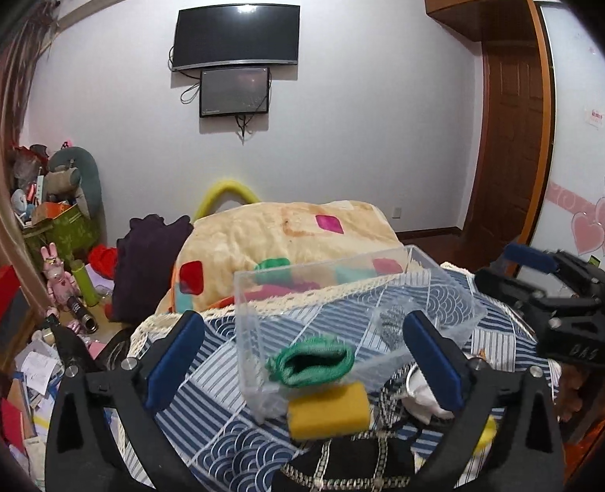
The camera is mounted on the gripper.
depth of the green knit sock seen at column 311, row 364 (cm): 16.1
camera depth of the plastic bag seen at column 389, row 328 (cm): 28.3
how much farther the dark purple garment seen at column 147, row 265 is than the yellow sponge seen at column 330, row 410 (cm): 41.6
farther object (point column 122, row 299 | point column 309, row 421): point column 122, row 299
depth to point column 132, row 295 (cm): 52.0
